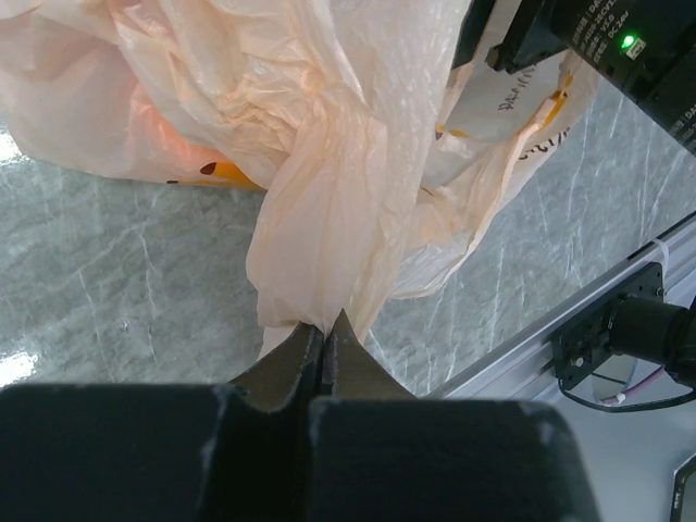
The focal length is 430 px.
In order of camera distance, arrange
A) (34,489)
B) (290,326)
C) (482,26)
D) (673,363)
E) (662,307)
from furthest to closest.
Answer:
(662,307) → (673,363) → (482,26) → (290,326) → (34,489)

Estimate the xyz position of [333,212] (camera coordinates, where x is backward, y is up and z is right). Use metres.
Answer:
(-0.137, 0.016, -0.004)

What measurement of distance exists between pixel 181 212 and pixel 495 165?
0.579 ft

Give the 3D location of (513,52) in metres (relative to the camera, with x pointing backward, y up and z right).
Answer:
(-0.194, 0.097, 0.077)

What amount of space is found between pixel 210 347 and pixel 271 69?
0.160 m

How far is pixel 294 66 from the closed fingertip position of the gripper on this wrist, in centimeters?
9.4

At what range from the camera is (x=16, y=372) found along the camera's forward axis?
0.205m

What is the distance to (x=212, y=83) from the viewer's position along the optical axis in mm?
179

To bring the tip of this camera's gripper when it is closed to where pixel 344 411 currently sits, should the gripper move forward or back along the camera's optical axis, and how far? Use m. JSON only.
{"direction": "back", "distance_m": 0.116}

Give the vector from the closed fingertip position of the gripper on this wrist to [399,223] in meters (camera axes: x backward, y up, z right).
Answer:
(-0.001, 0.032, 0.025)

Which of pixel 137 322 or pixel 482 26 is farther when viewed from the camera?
pixel 137 322

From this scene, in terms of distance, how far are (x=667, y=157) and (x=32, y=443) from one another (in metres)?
0.621

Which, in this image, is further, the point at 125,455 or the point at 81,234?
the point at 81,234

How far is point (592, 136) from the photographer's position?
0.410 metres

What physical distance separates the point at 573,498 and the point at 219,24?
0.190 meters

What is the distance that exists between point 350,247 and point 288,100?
0.072m

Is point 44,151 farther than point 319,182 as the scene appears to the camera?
Yes

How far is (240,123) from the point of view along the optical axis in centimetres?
18.6

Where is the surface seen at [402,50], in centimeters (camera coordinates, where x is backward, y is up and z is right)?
(-14.1, 7.1, 1.9)

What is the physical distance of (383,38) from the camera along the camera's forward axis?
0.141 meters

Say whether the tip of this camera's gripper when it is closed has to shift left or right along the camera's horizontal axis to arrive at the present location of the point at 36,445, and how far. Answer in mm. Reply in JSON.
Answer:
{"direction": "left", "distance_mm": 17}

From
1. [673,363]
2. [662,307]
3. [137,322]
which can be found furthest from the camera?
[662,307]

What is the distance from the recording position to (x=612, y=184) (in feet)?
1.445

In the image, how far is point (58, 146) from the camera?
199 millimetres

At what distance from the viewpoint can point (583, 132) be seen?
1.318ft

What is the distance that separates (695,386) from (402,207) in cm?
39.3

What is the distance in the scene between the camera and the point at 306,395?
78mm
